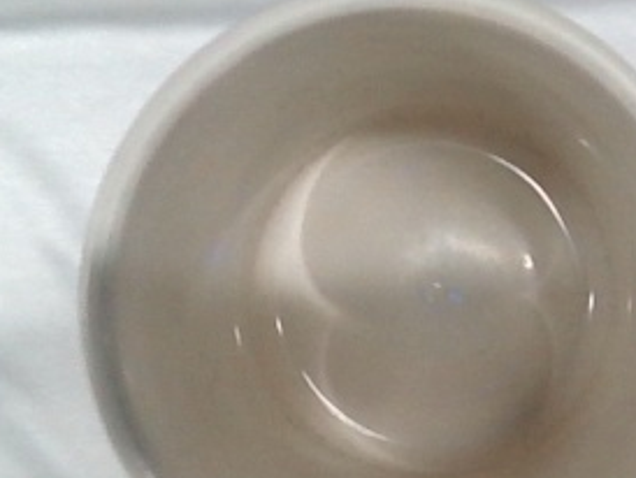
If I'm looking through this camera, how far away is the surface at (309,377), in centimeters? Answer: 20.4 centimeters
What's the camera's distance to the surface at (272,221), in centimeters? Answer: 20.1 centimeters
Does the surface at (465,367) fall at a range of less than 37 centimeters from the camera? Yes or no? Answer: Yes
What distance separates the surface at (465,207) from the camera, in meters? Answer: 0.200 meters
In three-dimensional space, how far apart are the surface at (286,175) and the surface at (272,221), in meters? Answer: 0.011 meters
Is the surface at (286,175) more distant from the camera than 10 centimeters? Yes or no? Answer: Yes
